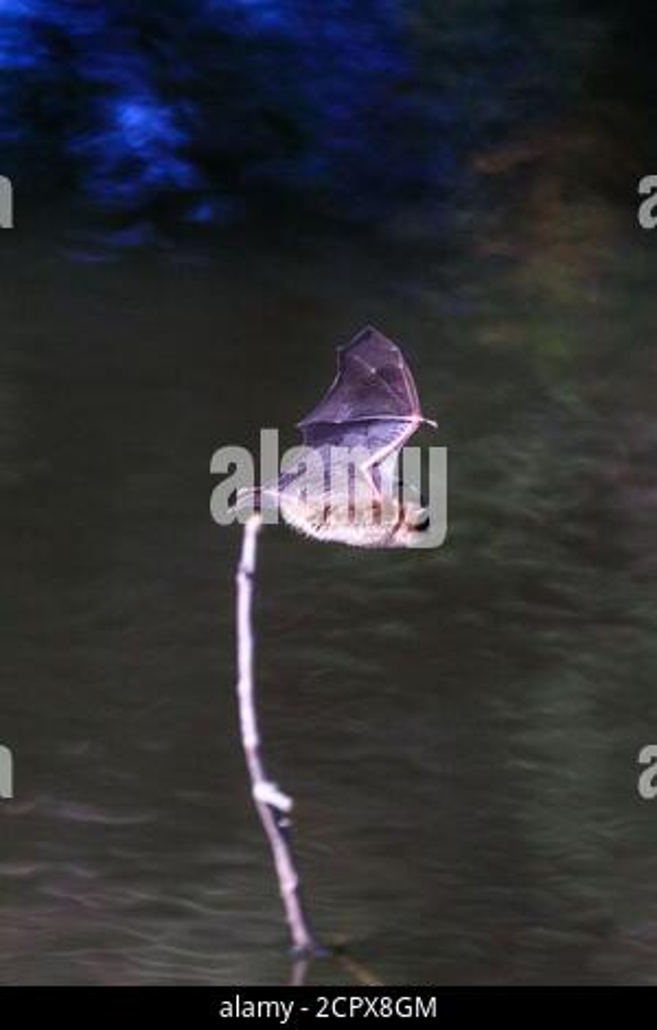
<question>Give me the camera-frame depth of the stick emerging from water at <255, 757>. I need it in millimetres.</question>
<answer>816 millimetres</answer>
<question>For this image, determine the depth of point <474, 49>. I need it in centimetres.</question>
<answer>133.8 centimetres</answer>
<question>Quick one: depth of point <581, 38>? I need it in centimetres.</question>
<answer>133.4 centimetres</answer>
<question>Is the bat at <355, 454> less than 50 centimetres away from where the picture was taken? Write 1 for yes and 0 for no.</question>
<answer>0</answer>
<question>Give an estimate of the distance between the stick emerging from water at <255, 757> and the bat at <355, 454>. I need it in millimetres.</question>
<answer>208 millimetres</answer>
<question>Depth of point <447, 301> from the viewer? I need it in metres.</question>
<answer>1.264 metres</answer>
